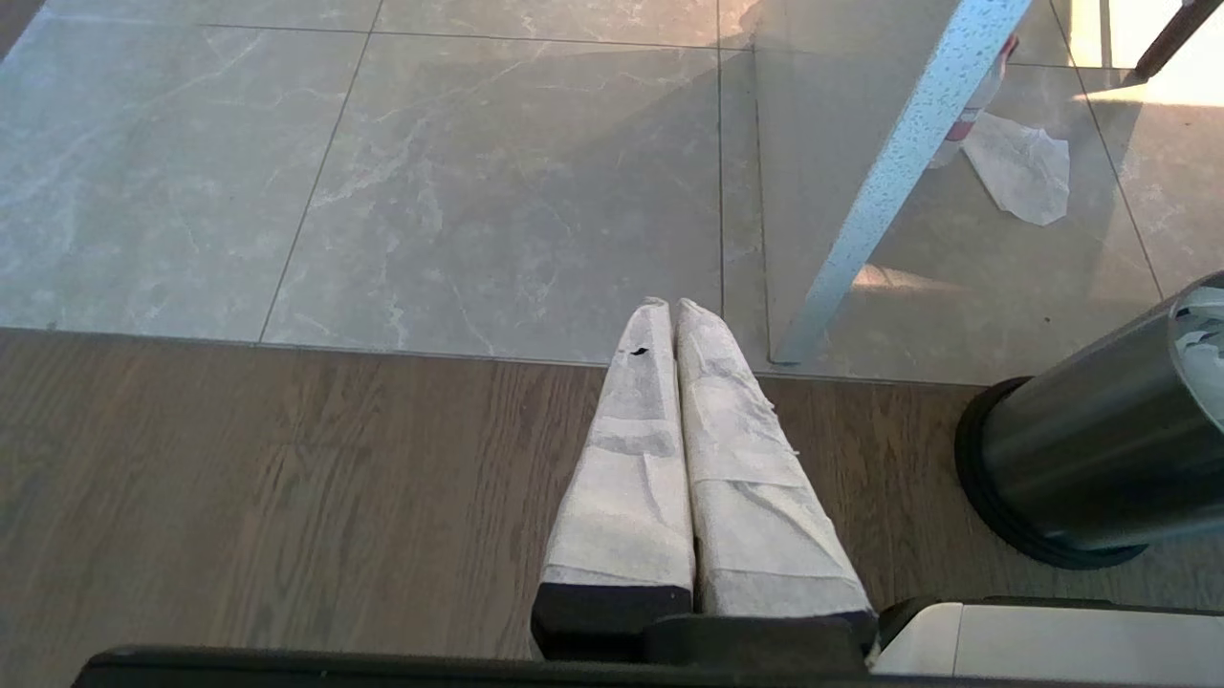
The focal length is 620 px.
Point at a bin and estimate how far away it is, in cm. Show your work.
Position in the image: (1090, 440)
Opposite edges: (1079, 353), (1172, 535)
Apparent size = sqrt((1172 - 1079)**2 + (535 - 353)**2) = 204 px
True size ~ 18.4 cm
Depth = focal length * true size / apparent size = 620 * 18.4 / 204 = 55.9 cm
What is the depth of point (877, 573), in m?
0.69
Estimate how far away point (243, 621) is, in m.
0.66
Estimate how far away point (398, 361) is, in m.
0.80
